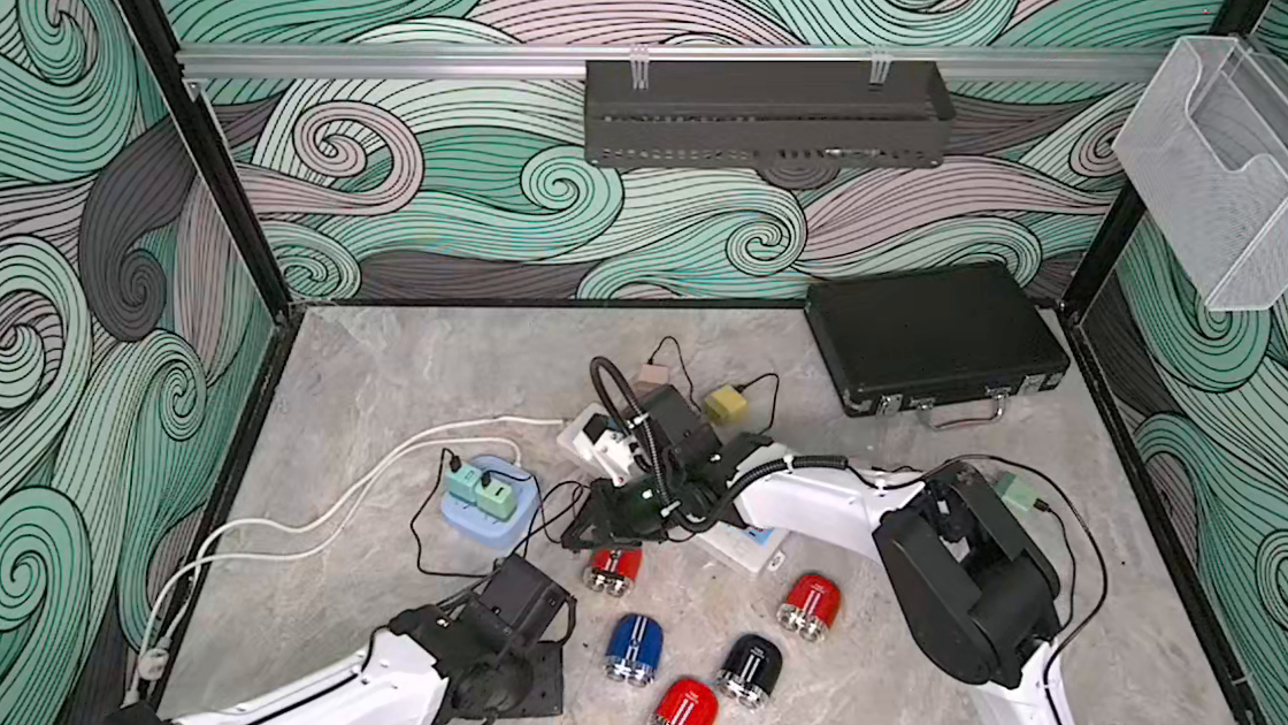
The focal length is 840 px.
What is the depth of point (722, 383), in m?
1.141
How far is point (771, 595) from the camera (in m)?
0.941
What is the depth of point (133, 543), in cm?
93.1
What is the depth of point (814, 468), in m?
0.677
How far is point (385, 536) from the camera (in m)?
0.991
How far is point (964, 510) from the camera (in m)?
0.600
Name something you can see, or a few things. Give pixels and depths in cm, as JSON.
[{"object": "red shaver front", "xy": [687, 712], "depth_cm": 82.9}, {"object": "black shaver", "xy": [751, 672], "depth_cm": 85.5}]
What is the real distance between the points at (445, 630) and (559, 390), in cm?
53.5
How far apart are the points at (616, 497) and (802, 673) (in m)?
0.274
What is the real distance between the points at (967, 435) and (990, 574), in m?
0.550
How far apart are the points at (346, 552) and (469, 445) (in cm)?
19.7
